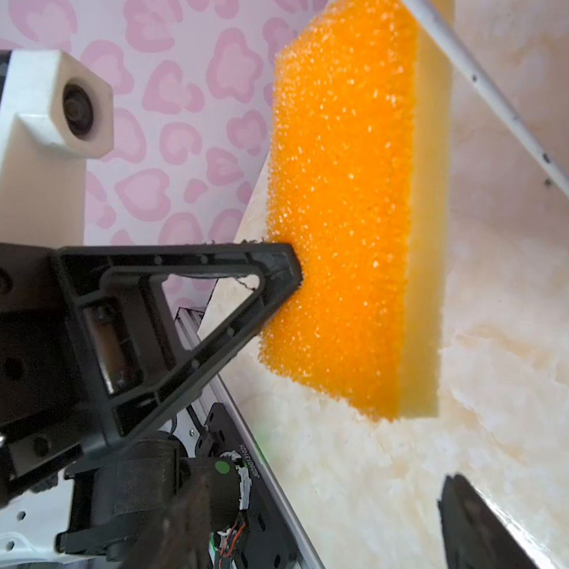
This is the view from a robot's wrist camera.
[request] Figure out the distance from the fingertips to the orange-topped sponge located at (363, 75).
(1) 71 millimetres (2) 106 millimetres
[reply] (2)
